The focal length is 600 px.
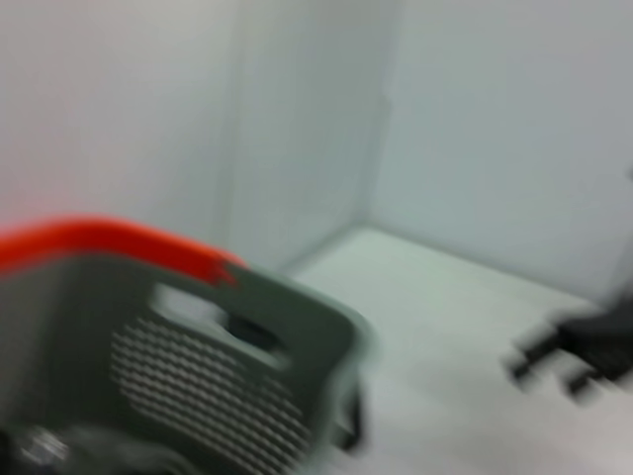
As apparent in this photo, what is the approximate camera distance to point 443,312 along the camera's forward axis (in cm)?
74.4

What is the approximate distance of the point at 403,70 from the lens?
0.861 meters

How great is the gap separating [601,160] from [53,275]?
67.6 centimetres

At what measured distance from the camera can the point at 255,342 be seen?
1.418 ft

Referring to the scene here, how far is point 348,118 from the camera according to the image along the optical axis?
809mm

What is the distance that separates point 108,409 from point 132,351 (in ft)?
0.205

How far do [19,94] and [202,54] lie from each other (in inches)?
6.91

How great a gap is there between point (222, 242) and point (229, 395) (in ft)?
0.782

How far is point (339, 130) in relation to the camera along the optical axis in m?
0.798

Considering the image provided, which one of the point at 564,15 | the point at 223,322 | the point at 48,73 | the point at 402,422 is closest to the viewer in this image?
the point at 48,73

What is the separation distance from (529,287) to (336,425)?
2.020ft

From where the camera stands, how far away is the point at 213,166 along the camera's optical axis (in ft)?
1.904

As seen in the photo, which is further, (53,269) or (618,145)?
(618,145)

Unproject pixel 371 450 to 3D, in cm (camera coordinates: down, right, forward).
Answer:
(17.9, 5.3, 51.8)

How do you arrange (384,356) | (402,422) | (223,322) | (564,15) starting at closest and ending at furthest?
1. (223,322)
2. (402,422)
3. (384,356)
4. (564,15)

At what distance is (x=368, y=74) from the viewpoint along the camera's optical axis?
0.816 m

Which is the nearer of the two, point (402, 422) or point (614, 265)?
point (402, 422)

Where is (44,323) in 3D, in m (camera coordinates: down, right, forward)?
(0.058, -0.190, 0.435)

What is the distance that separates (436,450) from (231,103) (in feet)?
1.200

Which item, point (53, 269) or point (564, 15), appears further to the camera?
point (564, 15)

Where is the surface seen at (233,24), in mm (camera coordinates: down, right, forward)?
(-192, -67, 536)

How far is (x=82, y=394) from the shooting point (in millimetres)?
478

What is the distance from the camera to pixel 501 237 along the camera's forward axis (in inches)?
34.69
